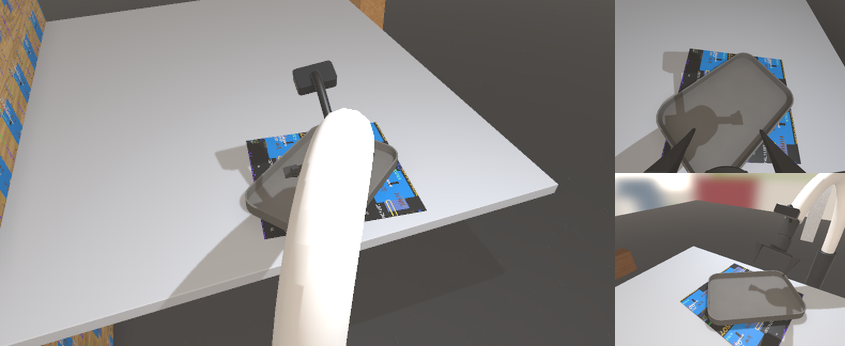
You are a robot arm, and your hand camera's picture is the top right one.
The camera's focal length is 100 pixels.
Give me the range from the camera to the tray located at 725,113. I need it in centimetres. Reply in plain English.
Looking through the camera, the tray located at 725,113 is about 27.0 cm away.
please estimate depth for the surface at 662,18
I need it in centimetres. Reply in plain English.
The surface at 662,18 lies at roughly 38.5 cm from the camera.
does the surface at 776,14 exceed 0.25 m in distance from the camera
yes
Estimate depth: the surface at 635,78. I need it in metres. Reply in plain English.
The surface at 635,78 has a depth from the camera of 0.284 m.
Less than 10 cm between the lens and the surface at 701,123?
no
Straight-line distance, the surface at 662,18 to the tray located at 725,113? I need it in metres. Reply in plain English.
Going straight from the surface at 662,18 to the tray located at 725,113 covers 0.420 m.
